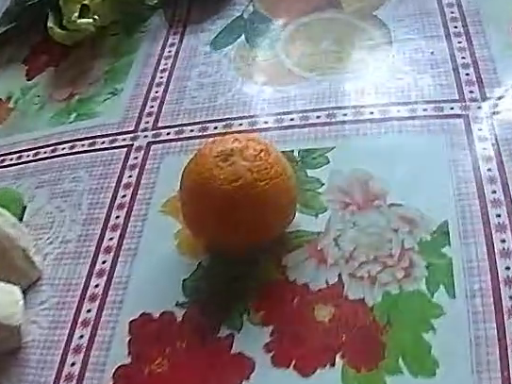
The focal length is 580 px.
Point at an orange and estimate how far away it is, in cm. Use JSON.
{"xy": [239, 191], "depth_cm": 15.7}
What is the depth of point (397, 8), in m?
0.218
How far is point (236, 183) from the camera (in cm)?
15.7
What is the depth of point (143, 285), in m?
0.179
